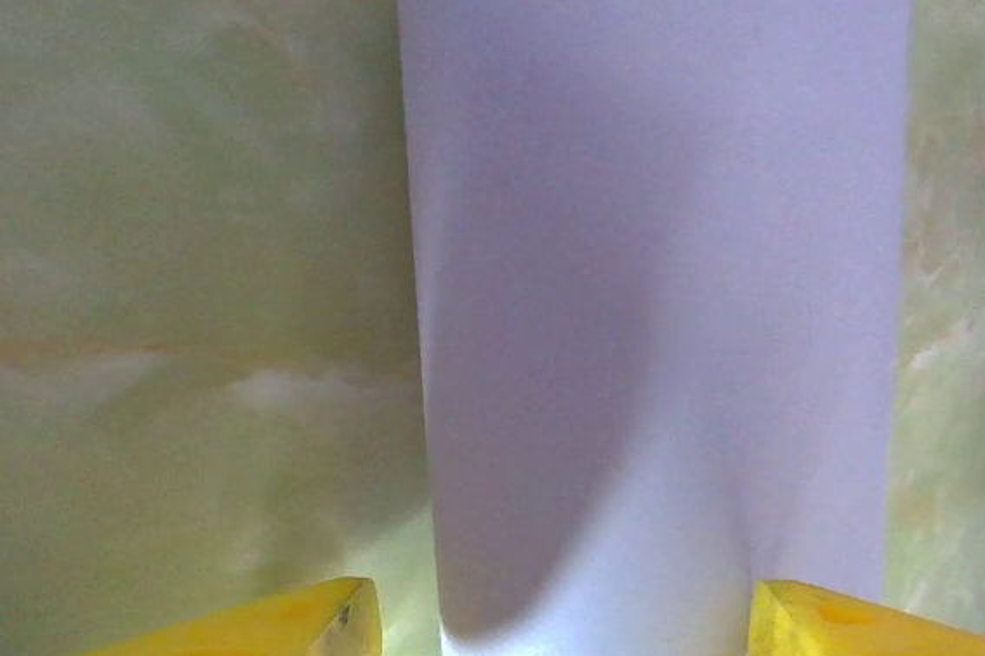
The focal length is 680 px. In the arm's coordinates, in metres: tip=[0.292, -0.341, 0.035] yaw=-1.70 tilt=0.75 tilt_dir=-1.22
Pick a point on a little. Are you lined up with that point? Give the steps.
Little: pixel (661, 341)
Spot straight below the gripper: (557, 566)
Error right in the image: about 0.013 m
Error up in the image: about 0.032 m
Image right, in the arm's axes = (cos(yaw), sin(yaw)) = (cos(-1.70), sin(-1.70)) = (-0.129, -0.992)
Image up, in the arm's axes = (-sin(yaw), cos(yaw)) = (0.992, -0.129)
Move = error right * image right + error up * image up = 0.013 * (-0.129, -0.992) + 0.032 * (0.992, -0.129) = (0.030, -0.017) m
Goal = tip + move = (0.292, -0.341) + (0.030, -0.017) = (0.322, -0.358) m
Length of the move = sqrt(0.030^2 + (-0.017)^2) = 0.034 m
Lined up (within 0.02 m)? 0.034 >= 0.02, so no
